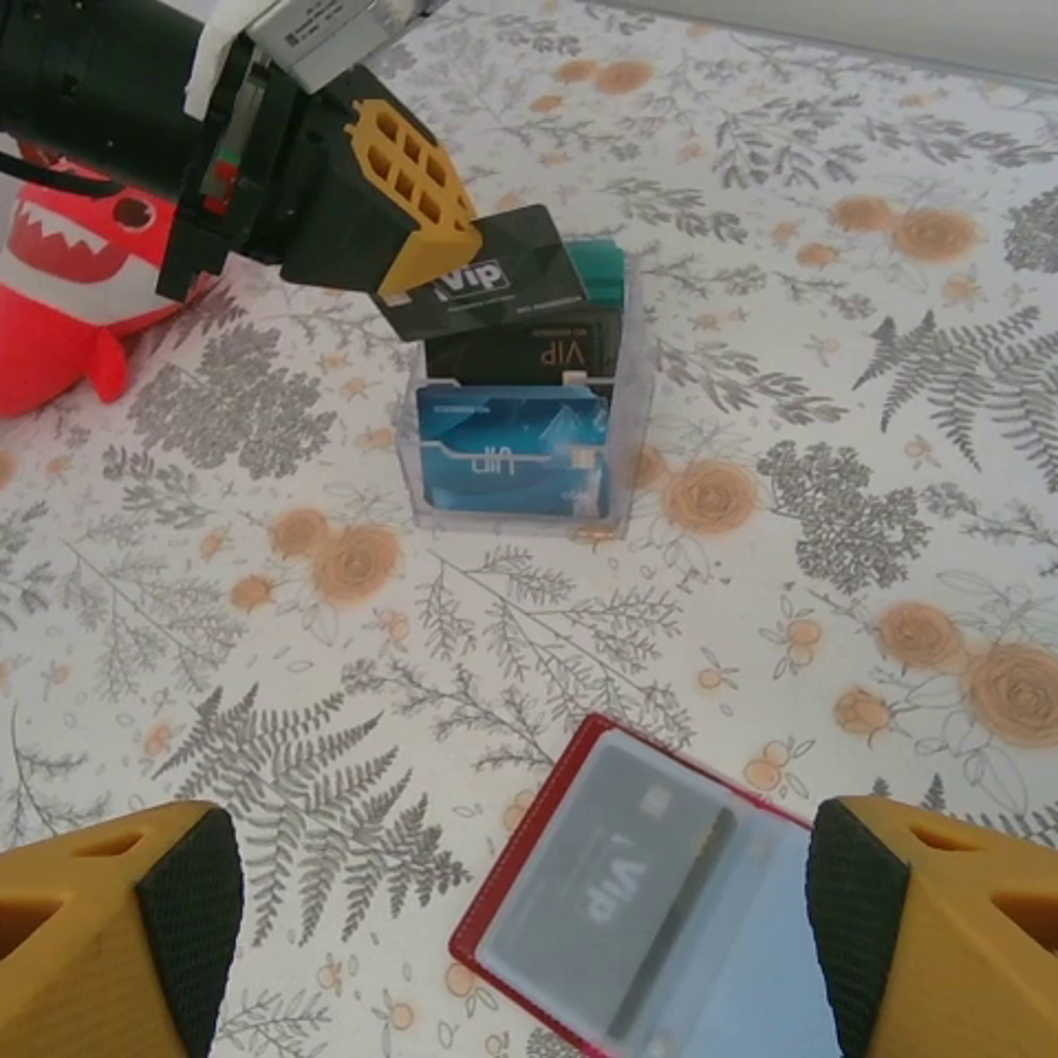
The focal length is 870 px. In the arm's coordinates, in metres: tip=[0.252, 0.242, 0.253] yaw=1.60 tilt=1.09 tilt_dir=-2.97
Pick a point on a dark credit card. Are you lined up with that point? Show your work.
Dark credit card: pixel (499, 263)
Spot straight below the gripper: (713, 1036)
Gap right in the image ≈ -0.038 m
Gap up in the image ≈ 0.249 m
Image right, in the arm's axes = (cos(yaw), sin(yaw)) = (cos(1.60), sin(1.60)) = (-0.029, 1.000)
Image up, in the arm's axes = (-sin(yaw), cos(yaw)) = (-1.000, -0.029)
Move = gap right · image right + gap up · image up = -0.038 · (-0.029, 1.000) + 0.249 · (-1.000, -0.029) = (-0.248, -0.045) m
Target = tip + move = (0.252, 0.242) + (-0.248, -0.045) = (0.004, 0.197) m
Length of the move = √((-0.248)² + (-0.045)²) = 0.252 m
Lined up (within 0.02 m)? 0.252 ≥ 0.02, so no
